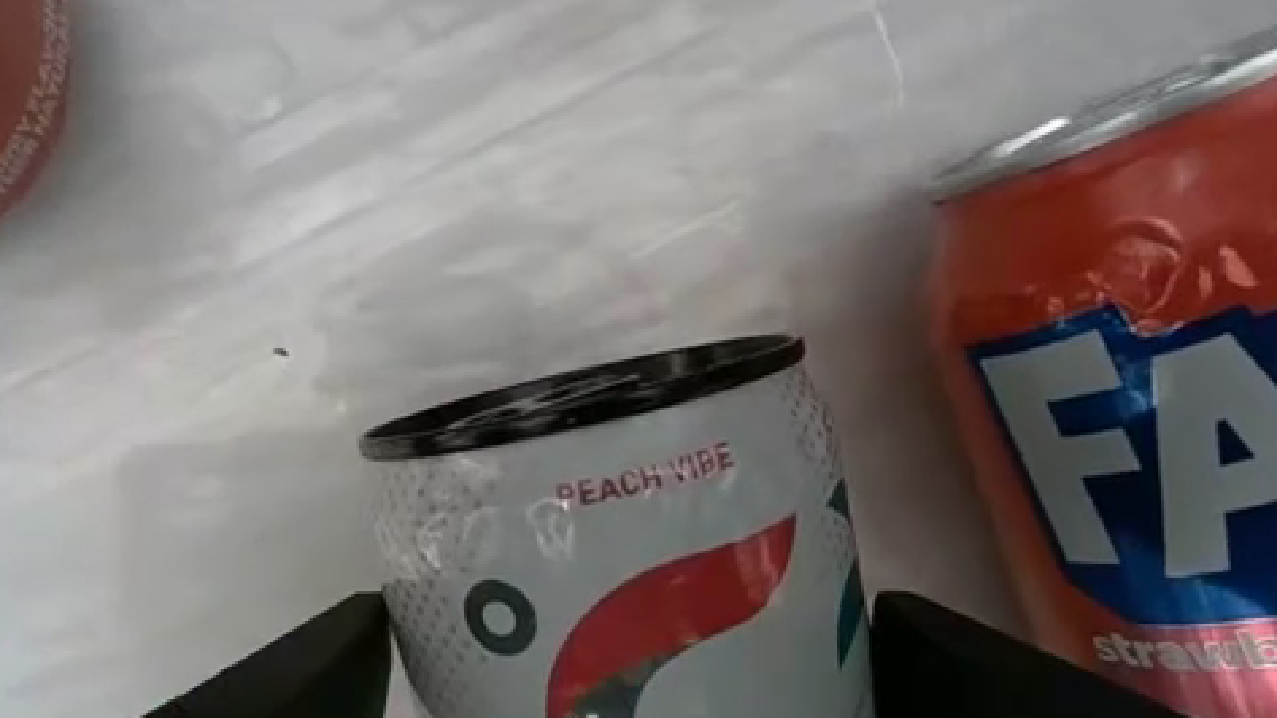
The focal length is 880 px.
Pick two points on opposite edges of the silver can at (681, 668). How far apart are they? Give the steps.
Actual size ≈ 4.7 cm
Edges: (424, 710), (864, 639)
Apparent size = √((864 − 424)² + (710 − 639)²) = 446 px
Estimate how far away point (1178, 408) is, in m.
0.089
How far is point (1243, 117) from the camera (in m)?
0.082
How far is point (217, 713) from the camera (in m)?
0.071
